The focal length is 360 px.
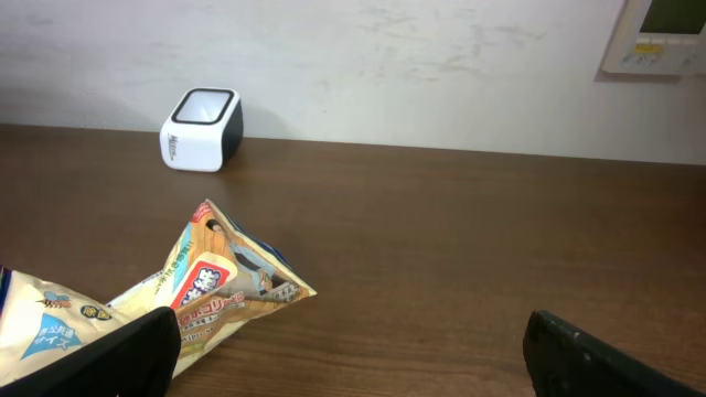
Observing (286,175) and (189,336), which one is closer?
(189,336)

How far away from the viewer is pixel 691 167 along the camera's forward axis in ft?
1.933

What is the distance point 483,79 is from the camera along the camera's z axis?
1.817 ft

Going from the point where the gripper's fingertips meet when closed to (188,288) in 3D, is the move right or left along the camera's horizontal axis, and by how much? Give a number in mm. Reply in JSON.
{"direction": "left", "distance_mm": 109}

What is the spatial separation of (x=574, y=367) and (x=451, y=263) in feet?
0.973

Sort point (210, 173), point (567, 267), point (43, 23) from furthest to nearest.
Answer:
point (43, 23), point (210, 173), point (567, 267)

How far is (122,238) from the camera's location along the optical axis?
37.8cm

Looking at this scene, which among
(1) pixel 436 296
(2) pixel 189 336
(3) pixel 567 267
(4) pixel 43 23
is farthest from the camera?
(4) pixel 43 23

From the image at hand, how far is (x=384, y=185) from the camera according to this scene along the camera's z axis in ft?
1.627

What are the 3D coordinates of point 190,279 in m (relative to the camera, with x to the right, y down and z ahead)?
(-0.110, 0.057, 0.245)

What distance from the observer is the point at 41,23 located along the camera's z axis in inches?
22.12

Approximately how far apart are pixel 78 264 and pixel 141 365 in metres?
0.342

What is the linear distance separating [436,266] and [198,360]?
0.226 metres

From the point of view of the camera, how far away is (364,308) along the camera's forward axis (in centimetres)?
30.9

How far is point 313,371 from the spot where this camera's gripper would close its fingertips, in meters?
0.188

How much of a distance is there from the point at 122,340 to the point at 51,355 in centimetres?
18.7

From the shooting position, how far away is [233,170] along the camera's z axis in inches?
20.41

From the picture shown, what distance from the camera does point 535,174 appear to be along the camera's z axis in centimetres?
54.4

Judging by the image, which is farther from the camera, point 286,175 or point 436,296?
point 286,175

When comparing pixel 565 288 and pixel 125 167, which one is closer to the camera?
pixel 565 288

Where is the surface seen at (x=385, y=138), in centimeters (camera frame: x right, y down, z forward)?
(6.1, -10.1, 61.5)

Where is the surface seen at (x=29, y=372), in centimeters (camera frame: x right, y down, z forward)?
(-17.2, 9.4, 19.1)

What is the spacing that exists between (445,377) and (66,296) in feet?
0.882

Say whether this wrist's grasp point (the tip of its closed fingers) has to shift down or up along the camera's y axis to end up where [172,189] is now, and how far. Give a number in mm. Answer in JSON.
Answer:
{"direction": "up", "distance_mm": 45}

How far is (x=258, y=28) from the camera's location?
54.1 centimetres

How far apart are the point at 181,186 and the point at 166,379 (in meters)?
0.427

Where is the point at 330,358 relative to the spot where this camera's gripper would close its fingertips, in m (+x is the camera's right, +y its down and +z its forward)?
(-0.014, 0.086, 0.172)
